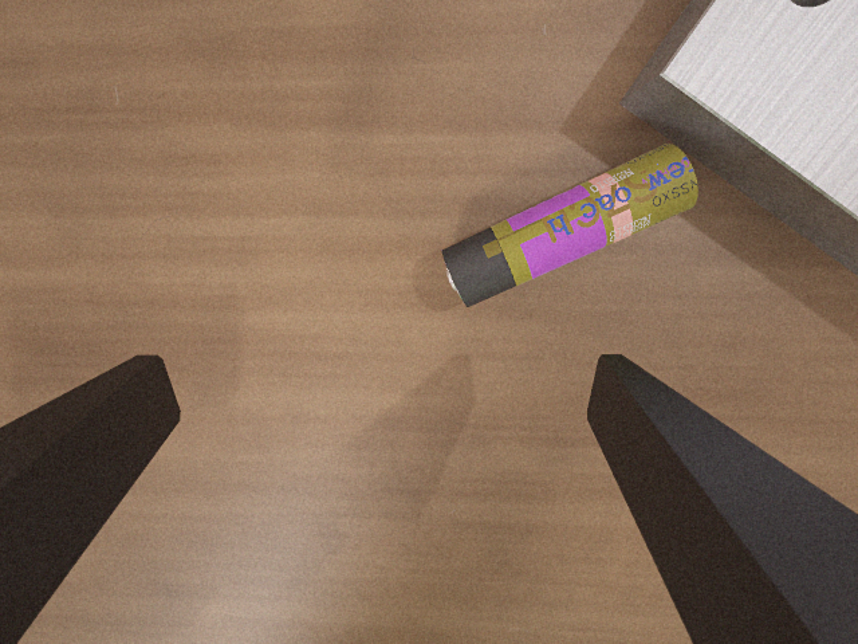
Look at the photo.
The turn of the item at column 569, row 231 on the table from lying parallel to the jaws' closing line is 25°.
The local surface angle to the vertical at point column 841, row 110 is 90°.
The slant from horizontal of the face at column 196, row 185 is 0°.
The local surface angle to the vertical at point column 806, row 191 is 1°.
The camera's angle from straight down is 15°.
